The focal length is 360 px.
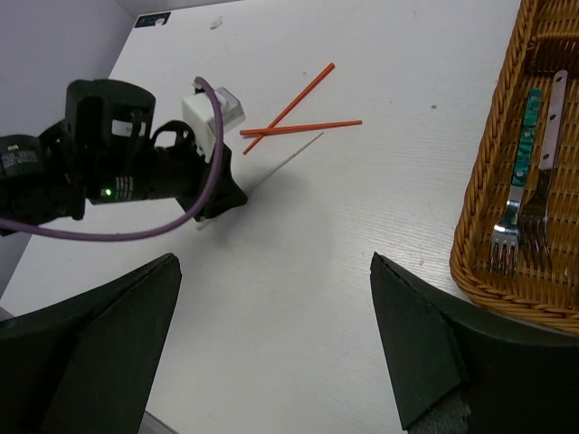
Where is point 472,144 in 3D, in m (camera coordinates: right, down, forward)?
(0.208, -0.089, 0.400)

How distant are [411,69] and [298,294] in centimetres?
32.9

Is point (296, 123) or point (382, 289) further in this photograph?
point (296, 123)

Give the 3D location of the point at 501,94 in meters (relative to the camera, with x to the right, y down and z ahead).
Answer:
(0.206, -0.124, 0.341)

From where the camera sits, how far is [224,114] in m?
0.361

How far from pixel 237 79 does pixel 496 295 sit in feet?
1.671

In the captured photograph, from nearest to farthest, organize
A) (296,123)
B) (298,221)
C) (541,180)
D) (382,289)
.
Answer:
(382,289) < (541,180) < (298,221) < (296,123)

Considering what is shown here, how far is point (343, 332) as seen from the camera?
39.4cm

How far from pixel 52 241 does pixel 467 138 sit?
28.85 inches

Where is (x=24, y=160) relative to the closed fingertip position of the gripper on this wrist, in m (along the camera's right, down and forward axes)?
(-0.216, -0.068, 0.144)

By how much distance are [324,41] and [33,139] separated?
1.382ft

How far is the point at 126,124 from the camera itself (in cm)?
30.9

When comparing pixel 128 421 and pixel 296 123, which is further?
pixel 296 123

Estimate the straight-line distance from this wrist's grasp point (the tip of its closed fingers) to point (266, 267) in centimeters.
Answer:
31.7

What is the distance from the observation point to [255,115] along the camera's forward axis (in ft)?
1.829

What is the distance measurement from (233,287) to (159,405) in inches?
7.20

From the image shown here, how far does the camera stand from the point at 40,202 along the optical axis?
0.299 metres

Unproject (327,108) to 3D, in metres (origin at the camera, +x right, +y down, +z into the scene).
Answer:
(0.054, -0.162, 0.503)

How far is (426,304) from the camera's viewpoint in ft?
0.300

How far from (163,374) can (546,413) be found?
0.505m

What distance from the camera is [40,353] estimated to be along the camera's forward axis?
0.065 m

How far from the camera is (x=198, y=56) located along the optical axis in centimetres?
67.1

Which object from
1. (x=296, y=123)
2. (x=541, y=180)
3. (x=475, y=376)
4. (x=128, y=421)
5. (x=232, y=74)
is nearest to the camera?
(x=475, y=376)

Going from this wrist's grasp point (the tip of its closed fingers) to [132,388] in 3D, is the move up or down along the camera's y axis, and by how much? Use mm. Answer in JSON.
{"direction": "down", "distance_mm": 33}

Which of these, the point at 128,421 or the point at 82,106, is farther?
the point at 82,106

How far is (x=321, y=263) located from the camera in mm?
431

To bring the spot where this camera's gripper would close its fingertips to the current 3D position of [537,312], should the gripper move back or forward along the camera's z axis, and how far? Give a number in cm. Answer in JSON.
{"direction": "forward", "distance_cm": 12.5}
